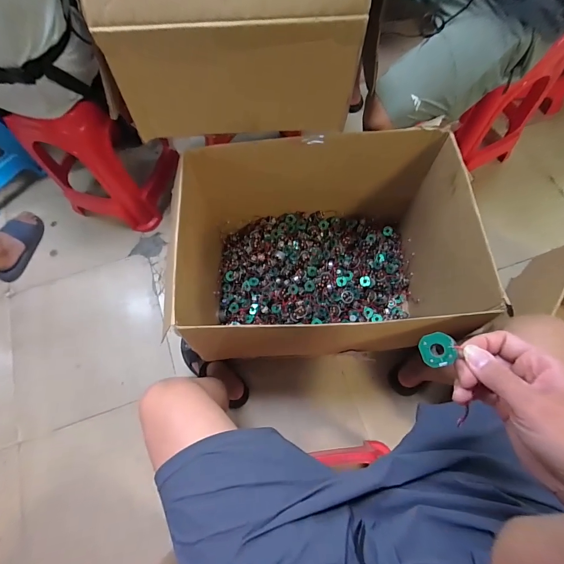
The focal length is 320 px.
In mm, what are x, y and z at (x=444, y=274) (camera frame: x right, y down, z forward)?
(418, -19, 835)

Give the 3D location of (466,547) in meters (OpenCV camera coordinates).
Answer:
(0.215, 0.310, 0.378)

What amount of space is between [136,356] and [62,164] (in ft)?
2.47

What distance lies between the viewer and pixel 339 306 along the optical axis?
100.7 cm

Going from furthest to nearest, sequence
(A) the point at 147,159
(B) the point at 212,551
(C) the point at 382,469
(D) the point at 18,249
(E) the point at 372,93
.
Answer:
(A) the point at 147,159
(D) the point at 18,249
(E) the point at 372,93
(C) the point at 382,469
(B) the point at 212,551

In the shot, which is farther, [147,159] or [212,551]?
[147,159]

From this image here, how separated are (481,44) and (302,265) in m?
0.66

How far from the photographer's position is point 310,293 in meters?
1.01

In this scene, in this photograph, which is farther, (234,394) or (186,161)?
(234,394)

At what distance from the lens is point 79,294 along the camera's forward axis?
1.14 m

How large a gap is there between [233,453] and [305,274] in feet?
2.06

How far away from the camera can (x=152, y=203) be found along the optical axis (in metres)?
1.17

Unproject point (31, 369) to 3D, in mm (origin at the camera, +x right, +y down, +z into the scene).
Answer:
(-841, 296, 1078)

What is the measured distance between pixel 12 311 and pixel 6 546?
71.0 cm

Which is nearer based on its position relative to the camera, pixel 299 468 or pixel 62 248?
pixel 299 468

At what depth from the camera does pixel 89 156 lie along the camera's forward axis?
3.062 ft

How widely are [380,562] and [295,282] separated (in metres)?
0.71

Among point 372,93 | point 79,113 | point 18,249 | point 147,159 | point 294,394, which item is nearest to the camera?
point 372,93

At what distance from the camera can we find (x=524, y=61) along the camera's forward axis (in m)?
0.71

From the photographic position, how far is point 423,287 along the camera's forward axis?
0.96 m

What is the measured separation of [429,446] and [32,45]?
41.02 inches

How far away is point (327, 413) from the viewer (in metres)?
1.00

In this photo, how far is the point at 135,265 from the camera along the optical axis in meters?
1.15
